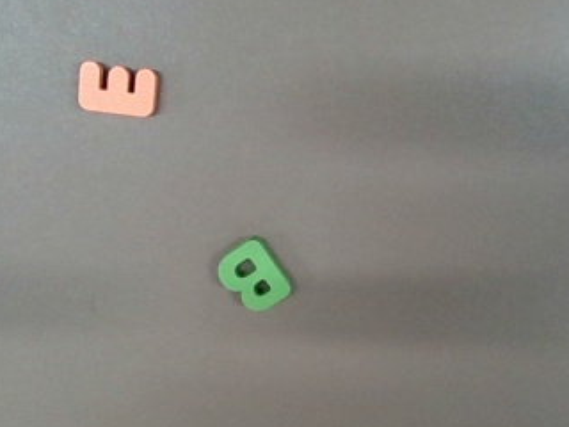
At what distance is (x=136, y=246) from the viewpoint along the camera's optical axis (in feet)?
1.043

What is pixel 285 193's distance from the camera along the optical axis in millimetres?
315

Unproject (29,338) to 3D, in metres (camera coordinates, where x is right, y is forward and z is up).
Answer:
(-0.120, 0.325, -0.059)

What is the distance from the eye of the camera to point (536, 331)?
1.081ft

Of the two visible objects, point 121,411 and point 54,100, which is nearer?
point 54,100

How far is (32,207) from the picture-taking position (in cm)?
31.4

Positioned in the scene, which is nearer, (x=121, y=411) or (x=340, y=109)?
(x=340, y=109)

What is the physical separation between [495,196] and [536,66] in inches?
2.38

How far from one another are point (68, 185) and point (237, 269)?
0.084m

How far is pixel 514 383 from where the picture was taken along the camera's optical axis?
33.4 cm

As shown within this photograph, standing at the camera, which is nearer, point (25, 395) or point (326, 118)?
point (326, 118)

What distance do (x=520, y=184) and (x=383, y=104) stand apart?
7.4 centimetres

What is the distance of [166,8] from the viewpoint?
29.9 cm

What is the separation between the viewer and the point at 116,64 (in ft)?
0.993

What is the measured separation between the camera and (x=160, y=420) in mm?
335

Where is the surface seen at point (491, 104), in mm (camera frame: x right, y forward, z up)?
(93, 308, 49)

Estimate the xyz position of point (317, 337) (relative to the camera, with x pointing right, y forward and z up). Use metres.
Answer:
(0.016, 0.328, -0.059)

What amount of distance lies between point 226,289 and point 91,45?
12.3cm

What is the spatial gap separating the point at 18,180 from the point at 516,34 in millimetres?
230

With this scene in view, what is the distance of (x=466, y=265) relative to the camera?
0.322 m

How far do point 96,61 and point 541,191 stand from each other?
0.679ft
